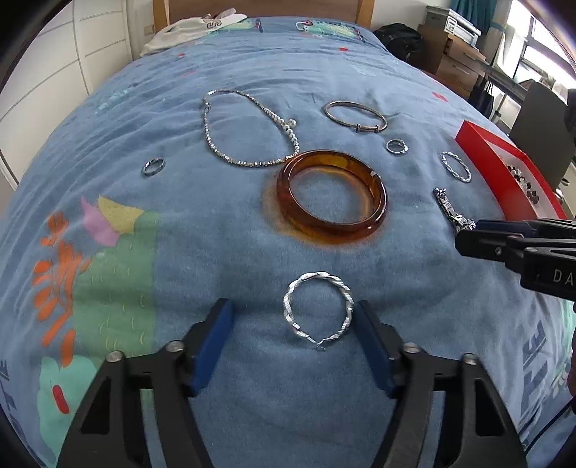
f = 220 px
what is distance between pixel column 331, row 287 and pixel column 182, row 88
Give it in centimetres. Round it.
around 33 cm
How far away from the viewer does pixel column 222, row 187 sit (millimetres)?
around 139 mm
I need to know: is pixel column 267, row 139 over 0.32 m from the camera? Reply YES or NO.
NO
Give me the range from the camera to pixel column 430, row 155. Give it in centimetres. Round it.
around 17 cm
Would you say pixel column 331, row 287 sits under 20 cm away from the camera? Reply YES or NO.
YES
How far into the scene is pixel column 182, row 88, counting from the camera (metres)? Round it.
around 0.23 m
